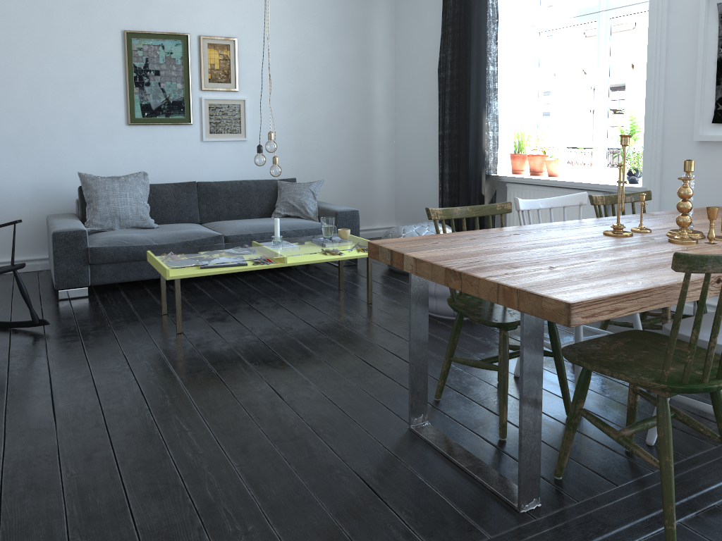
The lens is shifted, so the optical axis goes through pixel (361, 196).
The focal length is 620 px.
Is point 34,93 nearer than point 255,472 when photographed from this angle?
No

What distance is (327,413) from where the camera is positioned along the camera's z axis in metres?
2.52

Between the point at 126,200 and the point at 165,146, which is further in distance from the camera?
the point at 165,146

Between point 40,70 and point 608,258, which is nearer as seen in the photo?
point 608,258

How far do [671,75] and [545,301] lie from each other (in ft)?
9.49

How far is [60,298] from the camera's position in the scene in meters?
4.26

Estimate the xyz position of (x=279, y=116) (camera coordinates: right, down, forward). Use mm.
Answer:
(-802, -788, 6112)

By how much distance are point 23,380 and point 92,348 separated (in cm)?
44

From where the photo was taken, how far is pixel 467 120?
17.8 ft

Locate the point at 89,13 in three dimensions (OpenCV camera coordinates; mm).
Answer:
(-2283, -1541, 5229)

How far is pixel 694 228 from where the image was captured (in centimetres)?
269

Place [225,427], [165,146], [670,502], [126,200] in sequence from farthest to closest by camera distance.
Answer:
1. [165,146]
2. [126,200]
3. [225,427]
4. [670,502]

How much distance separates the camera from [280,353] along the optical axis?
322 centimetres

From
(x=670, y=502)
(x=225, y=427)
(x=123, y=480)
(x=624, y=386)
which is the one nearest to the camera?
(x=670, y=502)

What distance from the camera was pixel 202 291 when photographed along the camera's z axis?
450cm

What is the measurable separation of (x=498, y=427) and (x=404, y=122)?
451 cm

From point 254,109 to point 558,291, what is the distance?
475cm

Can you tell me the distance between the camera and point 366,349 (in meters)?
3.27

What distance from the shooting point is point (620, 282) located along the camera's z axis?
1.72 meters

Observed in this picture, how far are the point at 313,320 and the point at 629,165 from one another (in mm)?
2401

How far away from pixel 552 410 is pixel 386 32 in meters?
4.87

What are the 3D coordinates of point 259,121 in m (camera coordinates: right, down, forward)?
(-0.98, -0.73, 6.02)

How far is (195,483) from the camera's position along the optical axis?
6.63 ft
